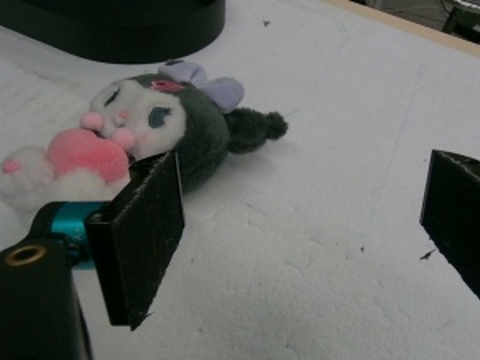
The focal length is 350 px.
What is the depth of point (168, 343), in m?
0.14
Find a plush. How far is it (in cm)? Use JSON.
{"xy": [165, 111], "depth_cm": 15.5}
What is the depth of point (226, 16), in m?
0.32
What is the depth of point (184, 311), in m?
0.15
